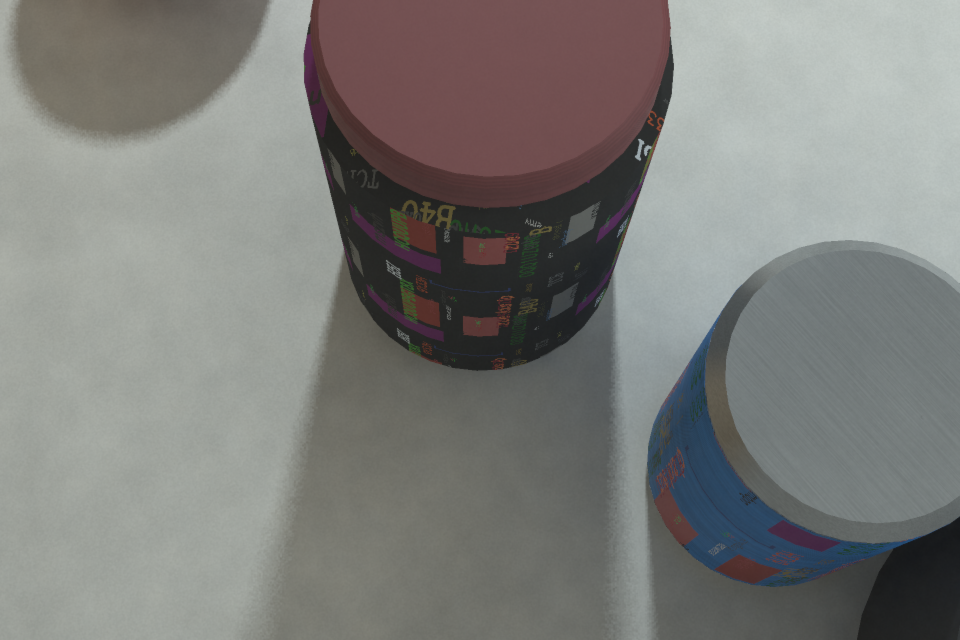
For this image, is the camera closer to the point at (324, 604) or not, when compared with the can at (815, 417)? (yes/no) no
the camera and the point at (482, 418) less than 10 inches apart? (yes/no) no
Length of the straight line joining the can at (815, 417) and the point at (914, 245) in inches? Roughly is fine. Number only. 6
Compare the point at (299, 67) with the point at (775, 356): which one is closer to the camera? point at (775, 356)
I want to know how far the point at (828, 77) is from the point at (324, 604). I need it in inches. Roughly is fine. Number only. 10
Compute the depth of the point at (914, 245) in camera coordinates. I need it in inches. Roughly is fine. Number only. 17
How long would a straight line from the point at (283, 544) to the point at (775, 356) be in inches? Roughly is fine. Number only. 7
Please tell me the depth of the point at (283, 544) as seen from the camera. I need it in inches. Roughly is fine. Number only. 16
